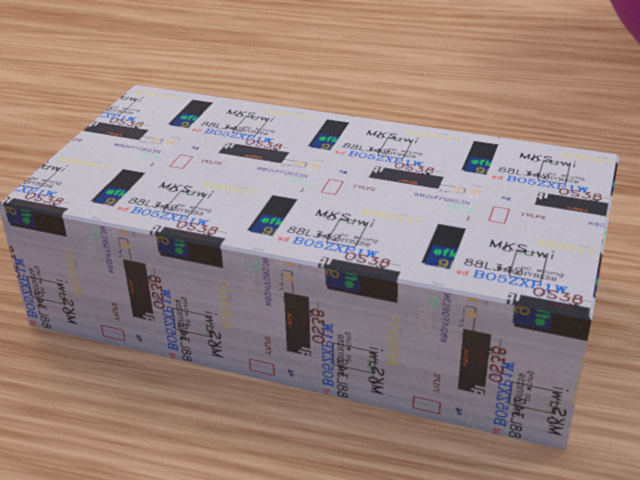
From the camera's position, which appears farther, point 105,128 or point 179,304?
point 105,128

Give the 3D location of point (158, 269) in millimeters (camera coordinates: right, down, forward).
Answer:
(-48, 9, 275)

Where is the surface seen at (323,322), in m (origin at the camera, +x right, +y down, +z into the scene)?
(0.001, 0.024, 0.265)

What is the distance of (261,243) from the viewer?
262mm

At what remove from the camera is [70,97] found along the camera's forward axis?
452 mm

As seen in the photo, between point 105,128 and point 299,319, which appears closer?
point 299,319

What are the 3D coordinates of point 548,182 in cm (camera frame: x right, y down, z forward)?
(7.1, -1.8, 28.6)

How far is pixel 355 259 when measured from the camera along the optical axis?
0.255 m

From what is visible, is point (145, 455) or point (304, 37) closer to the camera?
point (145, 455)

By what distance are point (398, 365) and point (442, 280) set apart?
3.2cm

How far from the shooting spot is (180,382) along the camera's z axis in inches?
11.34

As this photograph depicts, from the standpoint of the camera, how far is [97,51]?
49.7cm

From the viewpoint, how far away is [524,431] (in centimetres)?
26.3

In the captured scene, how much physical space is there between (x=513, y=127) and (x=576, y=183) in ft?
0.452

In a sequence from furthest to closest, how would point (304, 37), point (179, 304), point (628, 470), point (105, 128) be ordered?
point (304, 37)
point (105, 128)
point (179, 304)
point (628, 470)

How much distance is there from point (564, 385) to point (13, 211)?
0.169m

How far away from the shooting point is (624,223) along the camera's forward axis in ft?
1.164

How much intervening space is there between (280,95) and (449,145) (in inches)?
6.33

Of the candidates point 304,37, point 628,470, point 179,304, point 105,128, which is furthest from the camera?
point 304,37

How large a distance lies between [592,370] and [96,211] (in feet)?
0.525

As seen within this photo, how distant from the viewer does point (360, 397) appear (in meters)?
0.277

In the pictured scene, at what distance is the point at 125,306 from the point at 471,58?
26.3cm

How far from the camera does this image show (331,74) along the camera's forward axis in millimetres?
468
